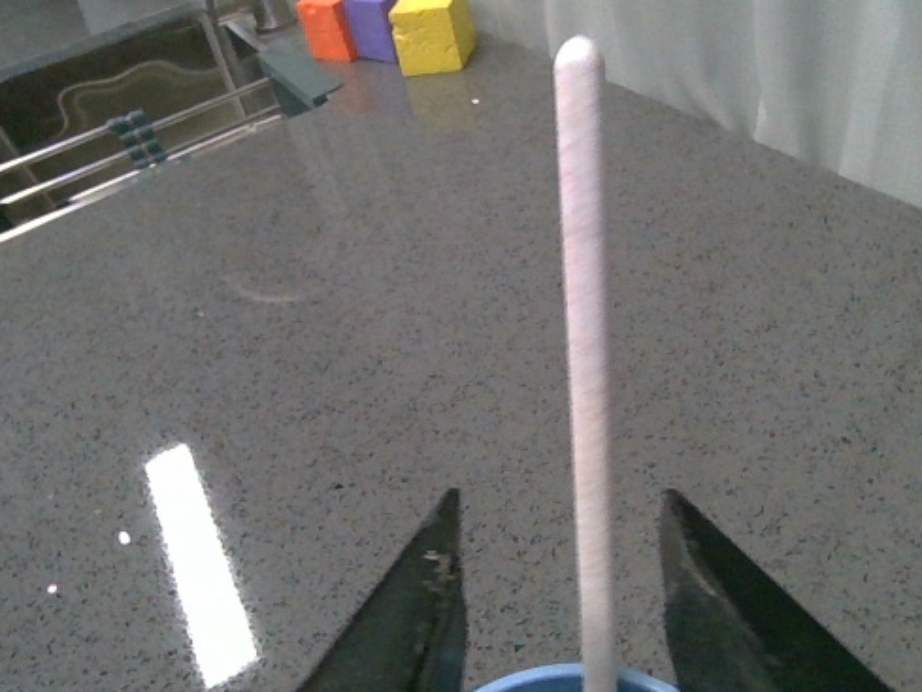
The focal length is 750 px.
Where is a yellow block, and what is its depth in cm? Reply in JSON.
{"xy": [432, 19], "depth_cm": 69.3}
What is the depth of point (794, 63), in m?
0.460
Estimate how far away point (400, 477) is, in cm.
34.5
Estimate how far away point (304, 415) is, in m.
0.391
